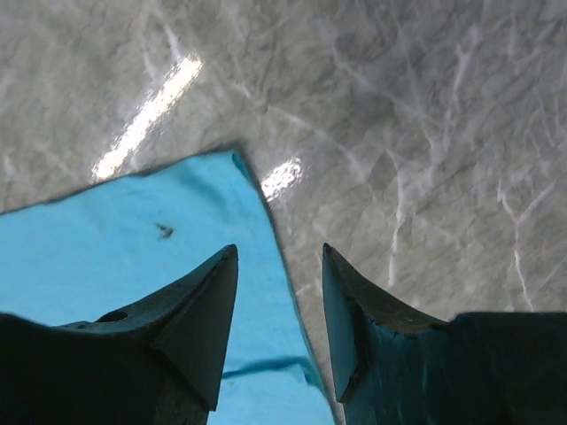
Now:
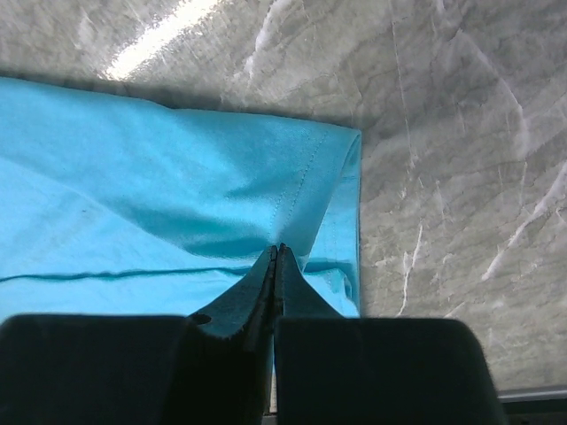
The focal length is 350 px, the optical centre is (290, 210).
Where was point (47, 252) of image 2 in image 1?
hidden
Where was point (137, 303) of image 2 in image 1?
hidden
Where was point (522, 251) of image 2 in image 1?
[407, 254]
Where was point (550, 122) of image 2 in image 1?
[368, 150]
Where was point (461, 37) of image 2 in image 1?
[272, 109]
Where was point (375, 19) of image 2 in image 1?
[207, 112]
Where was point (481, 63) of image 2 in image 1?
[296, 122]
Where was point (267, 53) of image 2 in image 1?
[142, 153]
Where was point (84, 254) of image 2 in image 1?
hidden
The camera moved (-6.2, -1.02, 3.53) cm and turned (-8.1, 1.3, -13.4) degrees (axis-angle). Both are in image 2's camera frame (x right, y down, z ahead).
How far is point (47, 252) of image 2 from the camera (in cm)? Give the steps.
Match in image 1: hidden, so can't triangulate
Depth ≈ 24.8 cm
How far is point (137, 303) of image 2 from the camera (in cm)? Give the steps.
Match in image 1: hidden, so can't triangulate
Depth ≈ 27.1 cm
